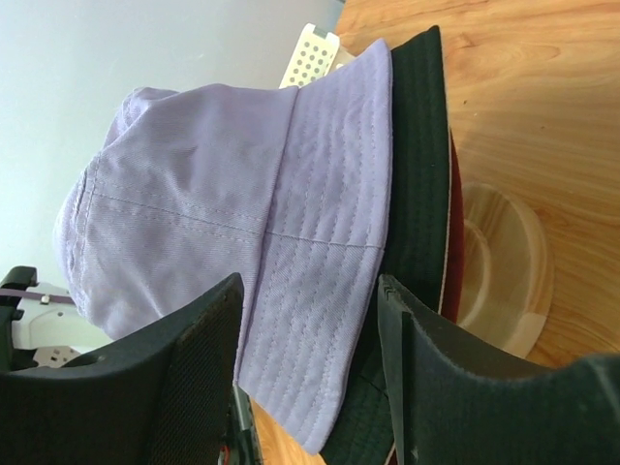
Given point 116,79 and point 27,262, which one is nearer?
point 116,79

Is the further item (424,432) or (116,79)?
(116,79)

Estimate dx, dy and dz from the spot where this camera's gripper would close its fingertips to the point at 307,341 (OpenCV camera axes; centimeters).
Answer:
(-0.2, 2.5, 1.8)

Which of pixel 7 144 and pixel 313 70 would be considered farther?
pixel 7 144

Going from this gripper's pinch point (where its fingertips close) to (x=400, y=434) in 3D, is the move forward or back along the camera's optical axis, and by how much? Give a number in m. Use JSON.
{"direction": "back", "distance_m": 0.048}

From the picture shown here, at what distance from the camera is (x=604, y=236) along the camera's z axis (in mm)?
232

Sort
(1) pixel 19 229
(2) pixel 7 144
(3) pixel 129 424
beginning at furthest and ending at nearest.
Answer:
(1) pixel 19 229, (2) pixel 7 144, (3) pixel 129 424

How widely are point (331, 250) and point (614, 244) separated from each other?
176mm

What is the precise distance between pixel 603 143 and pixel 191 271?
251 mm

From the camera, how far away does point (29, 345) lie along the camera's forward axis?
47.8cm

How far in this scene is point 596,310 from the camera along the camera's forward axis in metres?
0.23

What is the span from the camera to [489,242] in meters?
0.27

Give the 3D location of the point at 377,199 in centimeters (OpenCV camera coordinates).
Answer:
(2.6, -1.3, 15.6)

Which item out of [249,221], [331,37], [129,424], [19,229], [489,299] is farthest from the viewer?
[19,229]

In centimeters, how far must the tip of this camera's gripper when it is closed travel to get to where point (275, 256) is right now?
2.7

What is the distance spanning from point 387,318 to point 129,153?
12.6 centimetres

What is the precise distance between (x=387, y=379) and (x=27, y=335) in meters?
0.49

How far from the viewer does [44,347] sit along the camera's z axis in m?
0.51

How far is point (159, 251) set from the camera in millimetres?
175

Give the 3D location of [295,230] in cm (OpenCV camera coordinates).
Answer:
(-0.5, -0.1, 16.7)

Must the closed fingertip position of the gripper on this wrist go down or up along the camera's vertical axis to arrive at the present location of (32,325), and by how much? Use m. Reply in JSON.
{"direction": "down", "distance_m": 0.082}

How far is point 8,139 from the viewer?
743mm

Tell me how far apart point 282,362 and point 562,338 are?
17.3cm

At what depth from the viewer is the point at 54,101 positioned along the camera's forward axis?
2.427 feet

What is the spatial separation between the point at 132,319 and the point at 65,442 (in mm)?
142

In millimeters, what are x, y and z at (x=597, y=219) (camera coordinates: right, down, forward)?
(171, -8, 238)

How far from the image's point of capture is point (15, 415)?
0.149 ft
